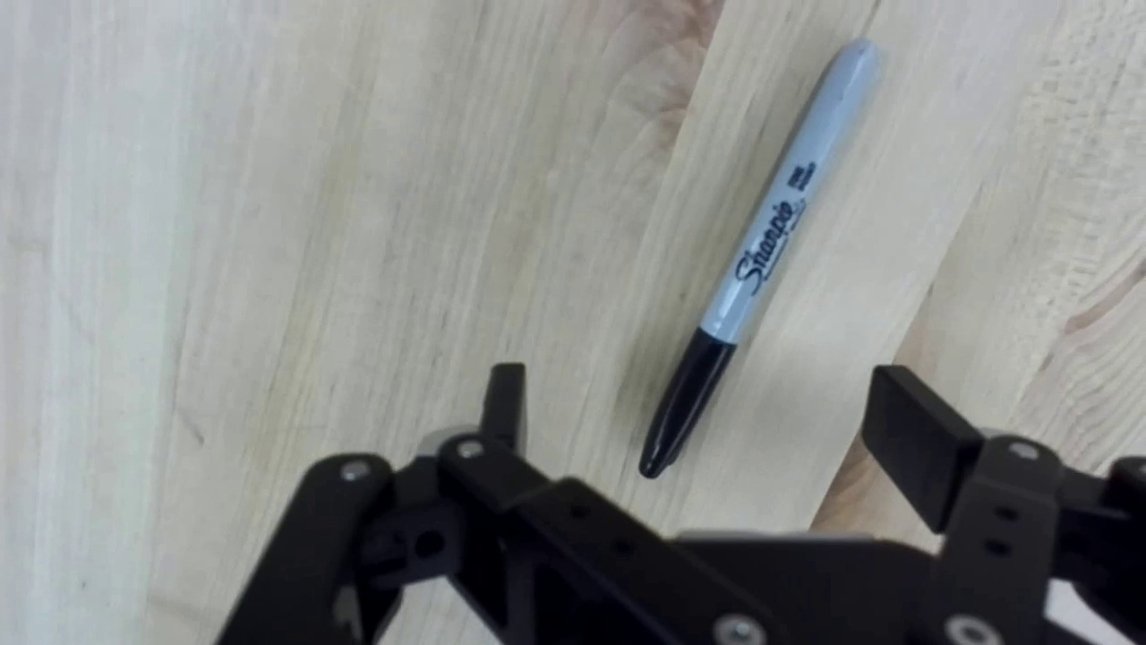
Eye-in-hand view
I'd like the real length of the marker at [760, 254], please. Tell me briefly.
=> I'd put the marker at [760, 254] at 137 mm.
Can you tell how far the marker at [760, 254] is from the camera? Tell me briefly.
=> That's 182 mm.
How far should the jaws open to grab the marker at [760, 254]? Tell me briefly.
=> About 12 mm, judging by the image.
